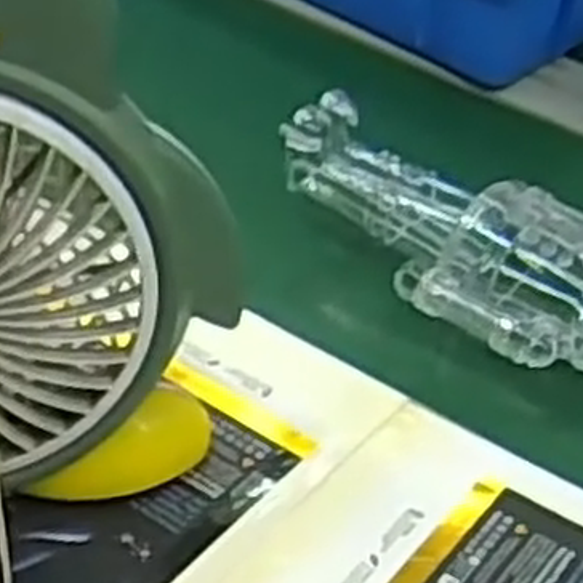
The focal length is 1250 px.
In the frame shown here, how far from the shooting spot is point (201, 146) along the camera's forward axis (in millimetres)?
857

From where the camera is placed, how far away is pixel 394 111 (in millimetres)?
819

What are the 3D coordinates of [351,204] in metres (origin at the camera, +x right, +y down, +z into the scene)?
(0.036, -0.051, 0.749)

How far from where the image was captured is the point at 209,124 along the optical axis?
855 mm

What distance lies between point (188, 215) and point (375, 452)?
6.49 inches

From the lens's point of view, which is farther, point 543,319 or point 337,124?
point 337,124

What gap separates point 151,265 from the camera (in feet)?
1.737

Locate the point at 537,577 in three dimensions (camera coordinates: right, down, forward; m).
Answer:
(0.115, 0.133, 0.568)

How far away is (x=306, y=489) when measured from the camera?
1.988 feet

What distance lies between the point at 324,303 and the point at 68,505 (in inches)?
9.22

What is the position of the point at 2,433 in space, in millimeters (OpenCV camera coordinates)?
(-130, 64, 565)

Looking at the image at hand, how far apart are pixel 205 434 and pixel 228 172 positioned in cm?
28.4

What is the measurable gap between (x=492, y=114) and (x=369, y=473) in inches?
11.25

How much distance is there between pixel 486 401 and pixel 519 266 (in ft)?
0.248

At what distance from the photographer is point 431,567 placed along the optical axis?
1.877 ft

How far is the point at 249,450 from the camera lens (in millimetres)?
624

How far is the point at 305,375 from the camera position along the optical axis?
2.175 ft

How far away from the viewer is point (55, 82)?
482 mm

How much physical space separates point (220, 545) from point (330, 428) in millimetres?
91
